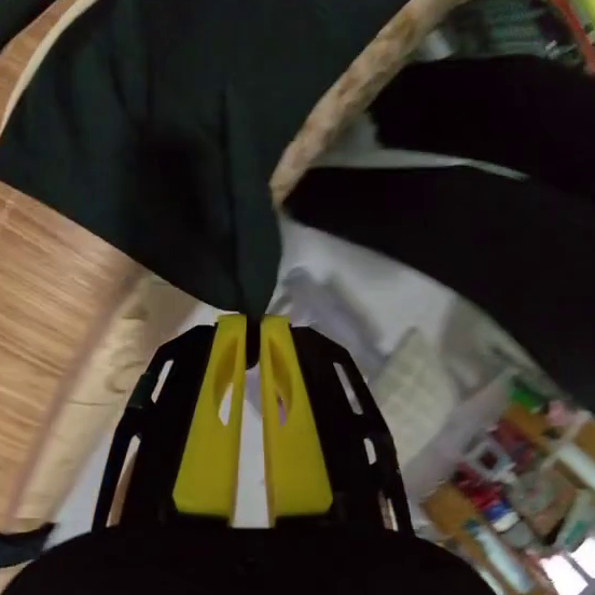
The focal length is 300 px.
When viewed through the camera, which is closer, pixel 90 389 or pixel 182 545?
pixel 182 545

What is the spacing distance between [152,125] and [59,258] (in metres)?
0.125

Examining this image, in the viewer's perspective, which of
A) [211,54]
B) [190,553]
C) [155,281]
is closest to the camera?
[190,553]

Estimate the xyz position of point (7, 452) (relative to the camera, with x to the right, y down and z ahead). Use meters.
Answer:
(-0.317, 0.168, 0.205)

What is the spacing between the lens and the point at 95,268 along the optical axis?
0.206 metres

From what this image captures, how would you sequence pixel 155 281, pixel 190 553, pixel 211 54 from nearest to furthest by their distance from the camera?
pixel 190 553, pixel 211 54, pixel 155 281

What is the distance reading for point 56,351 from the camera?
210mm

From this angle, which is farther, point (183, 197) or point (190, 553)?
point (183, 197)

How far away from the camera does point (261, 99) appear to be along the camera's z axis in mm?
213

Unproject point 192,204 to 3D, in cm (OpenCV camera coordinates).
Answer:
(-7.9, -7.3, 22.0)

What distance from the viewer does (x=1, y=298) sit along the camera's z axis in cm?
17.1

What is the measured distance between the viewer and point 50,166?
15.9cm

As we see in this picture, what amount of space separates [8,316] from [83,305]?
7.1 cm

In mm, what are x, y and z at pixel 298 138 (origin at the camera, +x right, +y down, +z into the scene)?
(4, -135, 241)

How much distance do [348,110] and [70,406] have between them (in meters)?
0.393

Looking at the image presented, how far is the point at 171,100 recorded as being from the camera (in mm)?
182

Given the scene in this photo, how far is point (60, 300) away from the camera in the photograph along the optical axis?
7.84 inches

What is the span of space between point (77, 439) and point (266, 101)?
0.386 meters

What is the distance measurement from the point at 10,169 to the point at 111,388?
0.218 m

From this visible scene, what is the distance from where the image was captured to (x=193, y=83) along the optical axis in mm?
181

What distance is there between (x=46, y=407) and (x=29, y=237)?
0.557 feet

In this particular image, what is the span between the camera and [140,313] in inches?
9.39

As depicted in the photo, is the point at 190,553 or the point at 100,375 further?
the point at 100,375
